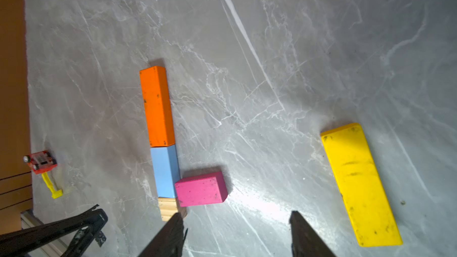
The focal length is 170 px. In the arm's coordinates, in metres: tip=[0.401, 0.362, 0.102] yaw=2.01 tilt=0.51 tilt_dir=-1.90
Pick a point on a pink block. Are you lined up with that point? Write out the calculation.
Pink block: pixel (199, 190)
Where the gripper would land: (269, 168)
Gap right in the picture ≈ -0.076 m
Gap up in the picture ≈ -0.030 m
Picture right, in the arm's axes = (cos(yaw), sin(yaw)) = (cos(2.01), sin(2.01)) = (-0.425, 0.905)
Picture up, in the arm's axes = (-sin(yaw), cos(yaw)) = (-0.905, -0.425)
Move = gap right × picture right + gap up × picture up = -0.076 × (-0.425, 0.905) + (-0.030) × (-0.905, -0.425) = (0.059, -0.056) m
Goal = tip + move = (0.401, 0.362) + (0.059, -0.056) = (0.460, 0.306) m
Length of the move = √(0.059² + (-0.056)²) = 0.081 m
Lined up (within 0.02 m)? 0.081 ≥ 0.02, so no
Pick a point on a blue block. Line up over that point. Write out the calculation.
Blue block: pixel (164, 160)
Where the gripper would land: (269, 168)
Gap right in the picture ≈ -0.125 m
Gap up in the picture ≈ -0.003 m
Picture right, in the arm's axes = (cos(yaw), sin(yaw)) = (cos(2.01), sin(2.01)) = (-0.425, 0.905)
Picture up, in the arm's axes = (-sin(yaw), cos(yaw)) = (-0.905, -0.425)
Move = gap right × picture right + gap up × picture up = -0.125 × (-0.425, 0.905) + (-0.003) × (-0.905, -0.425) = (0.056, -0.112) m
Goal = tip + move = (0.401, 0.362) + (0.056, -0.112) = (0.457, 0.250) m
Length of the move = √(0.056² + (-0.112)²) = 0.125 m
Lined up before moving (within 0.02 m)? 0.125 ≥ 0.02, so no
